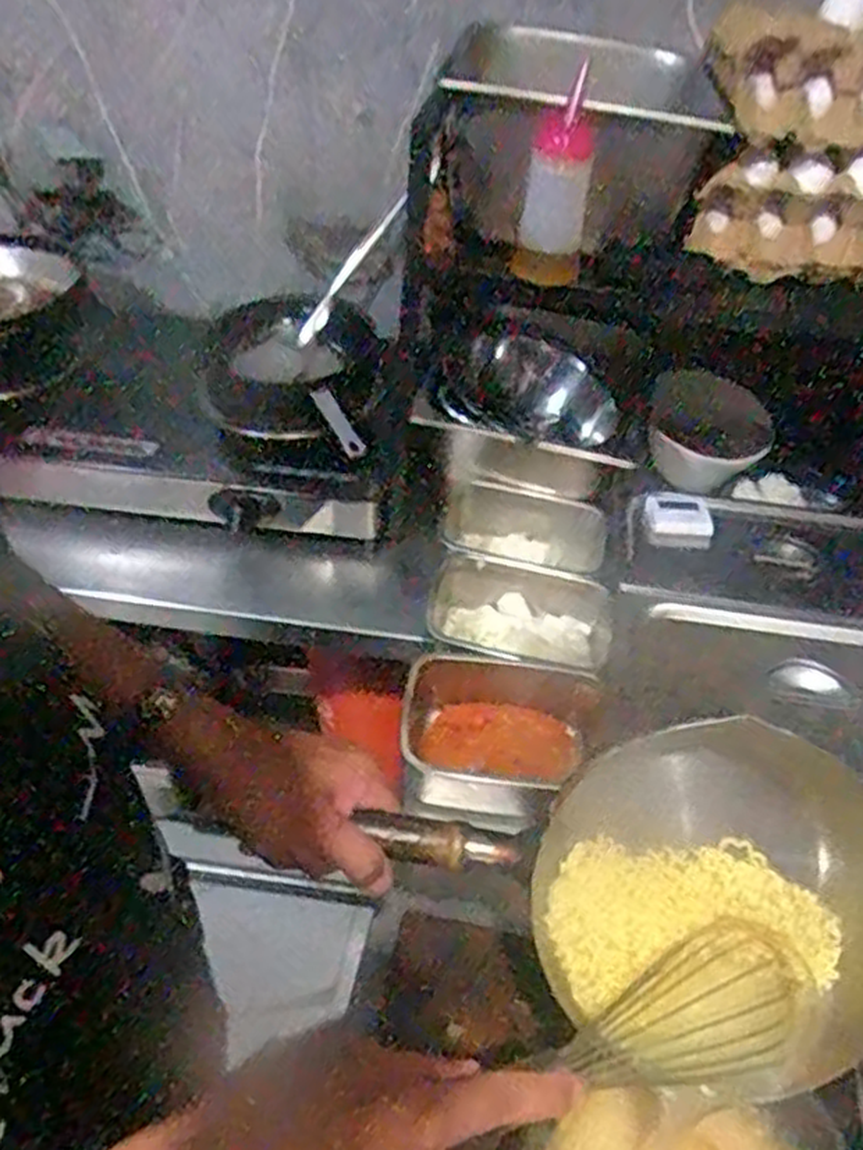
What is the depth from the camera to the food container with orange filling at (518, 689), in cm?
77.1
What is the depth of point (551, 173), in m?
0.734
